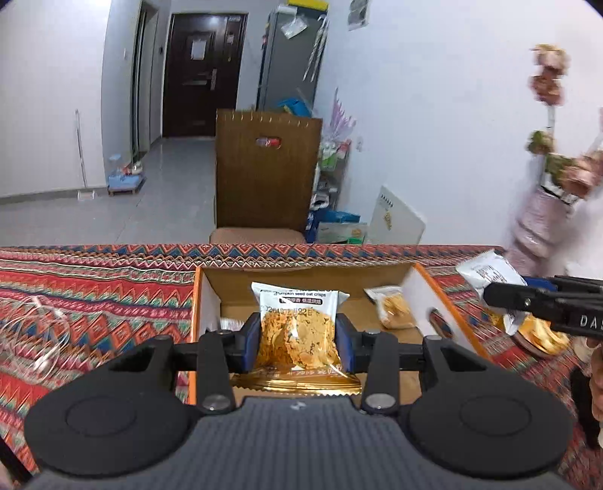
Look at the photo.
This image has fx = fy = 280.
The wooden chair @ (264, 177) sits 39.9 in from the camera.
The wooden chair @ (264, 177) and the open cardboard box @ (205, 302) sit about 30.4 in from each other.
Measured from the camera, the open cardboard box @ (205, 302) is 12.4 in away.
The depth at the surface at (430, 57) is 37.5 in.
The camera is separated from the red patterned tablecloth @ (94, 290) by 13.7 in.
In this image, the depth of the surface at (272, 176) is roughly 40.1 in.
The camera is separated from the surface at (306, 152) by 39.7 in.
